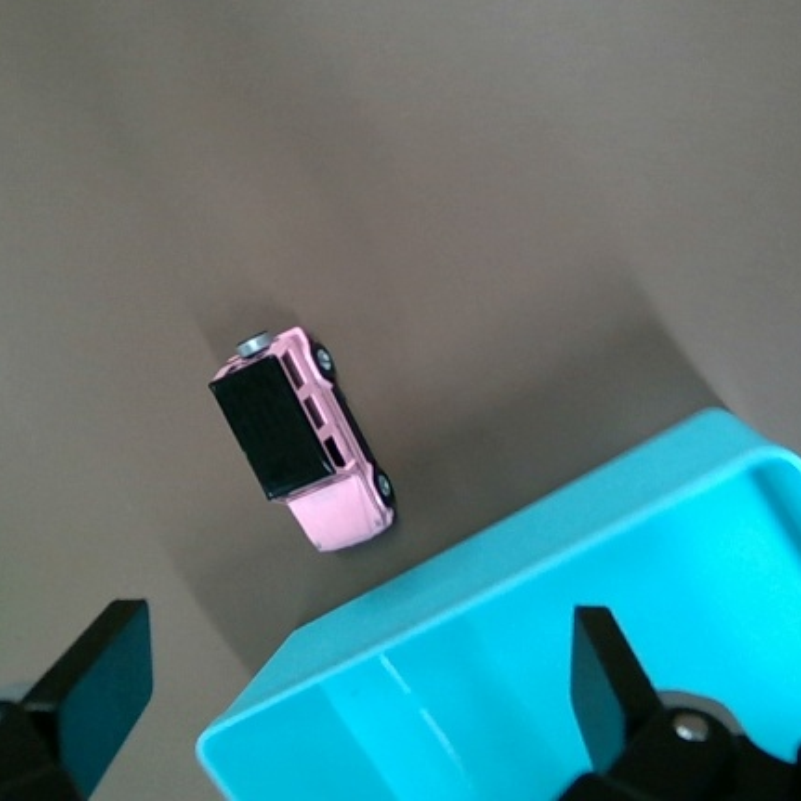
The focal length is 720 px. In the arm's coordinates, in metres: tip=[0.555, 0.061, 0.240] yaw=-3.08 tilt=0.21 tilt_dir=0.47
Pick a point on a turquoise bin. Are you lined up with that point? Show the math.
Turquoise bin: pixel (424, 690)
Spot straight below the gripper: (477, 378)
Error right in the image ≈ -0.031 m
Error up in the image ≈ -0.201 m
Image right, in the arm's axes = (cos(yaw), sin(yaw)) = (cos(-3.08), sin(-3.08)) = (-0.998, -0.062)
Image up, in the arm's axes = (-sin(yaw), cos(yaw)) = (0.062, -0.998)
Move = error right × image right + error up × image up = -0.031 × (-0.998, -0.062) + (-0.201) × (0.062, -0.998) = (0.018, 0.203) m
Goal = tip + move = (0.555, 0.061) + (0.018, 0.203) = (0.573, 0.264) m
Length of the move = √(0.018² + 0.203²) = 0.204 m
Lined up (within 0.02 m)? 0.204 ≥ 0.02, so no
